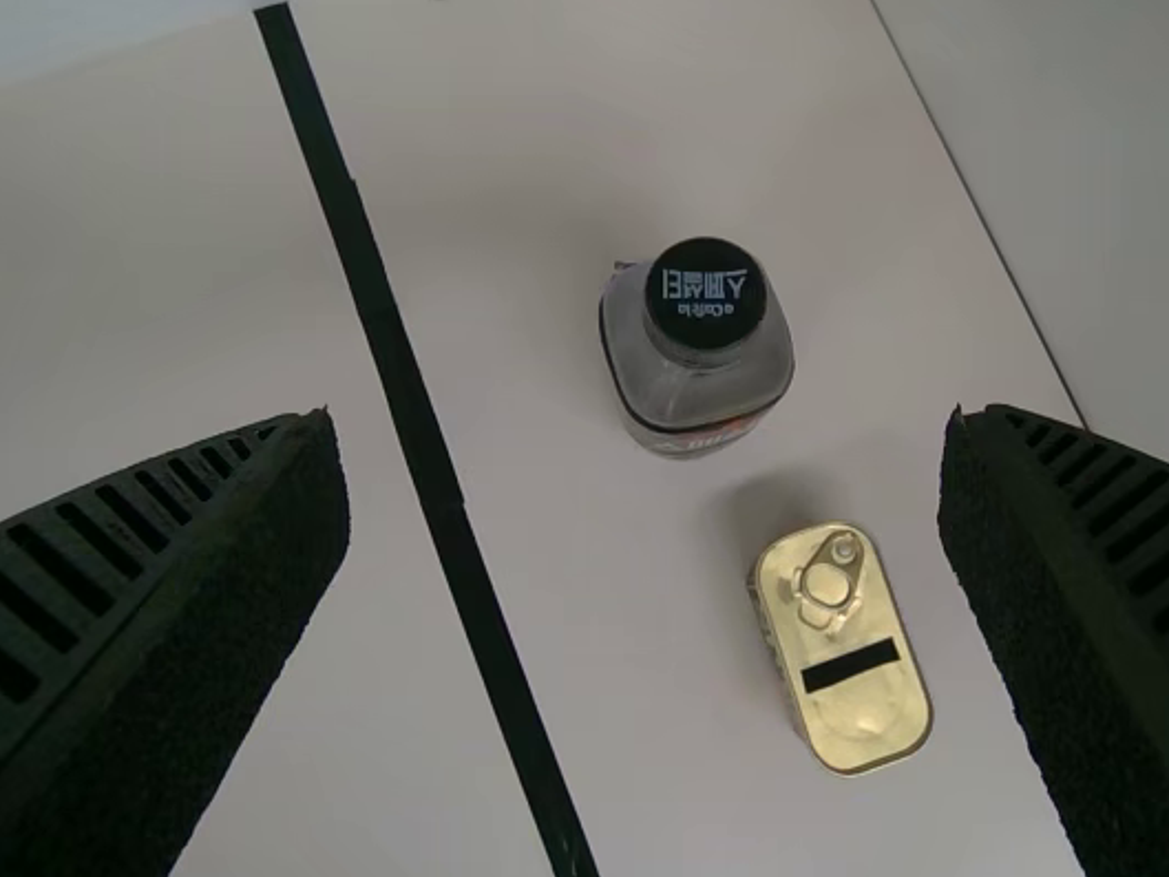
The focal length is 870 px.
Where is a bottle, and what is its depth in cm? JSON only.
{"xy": [697, 345], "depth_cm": 27.0}
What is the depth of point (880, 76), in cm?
48.2
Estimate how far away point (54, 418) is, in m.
0.410
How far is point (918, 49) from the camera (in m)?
0.468
